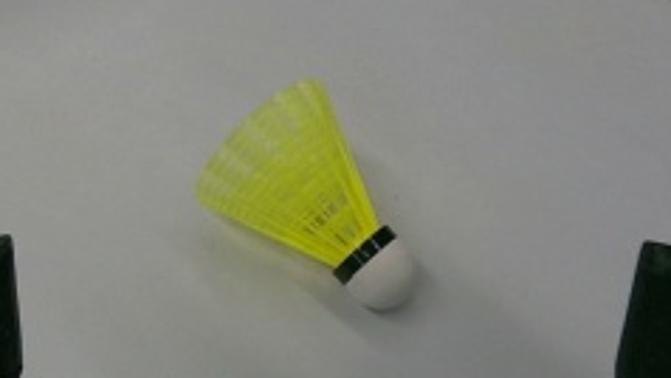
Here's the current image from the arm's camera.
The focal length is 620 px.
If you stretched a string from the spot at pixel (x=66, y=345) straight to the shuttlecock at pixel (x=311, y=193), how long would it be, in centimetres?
10.3 cm
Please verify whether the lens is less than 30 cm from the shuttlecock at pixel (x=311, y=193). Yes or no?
yes
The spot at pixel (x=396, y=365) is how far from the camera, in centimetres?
21.3 cm
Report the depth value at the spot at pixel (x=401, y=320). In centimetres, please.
22.4 cm
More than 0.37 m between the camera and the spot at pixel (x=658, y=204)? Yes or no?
no
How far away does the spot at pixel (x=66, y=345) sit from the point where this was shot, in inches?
8.2 in
